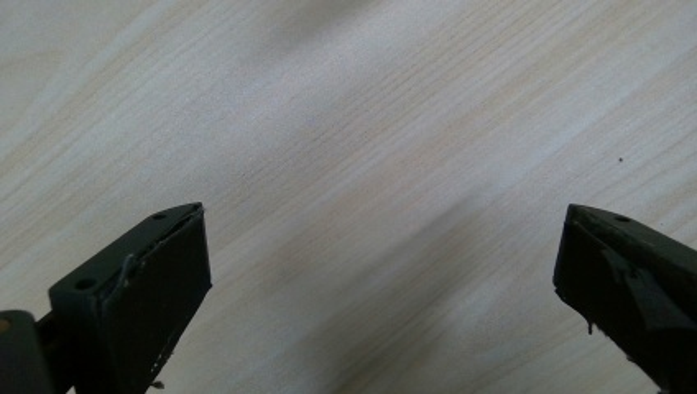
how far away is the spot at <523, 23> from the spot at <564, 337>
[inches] 4.3 in.
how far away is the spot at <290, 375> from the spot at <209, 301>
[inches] 1.5 in.
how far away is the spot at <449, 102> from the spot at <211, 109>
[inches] 3.2 in.
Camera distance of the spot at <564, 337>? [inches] 4.7 in.
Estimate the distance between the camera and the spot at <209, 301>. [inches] 4.8 in.
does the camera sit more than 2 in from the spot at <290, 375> Yes.
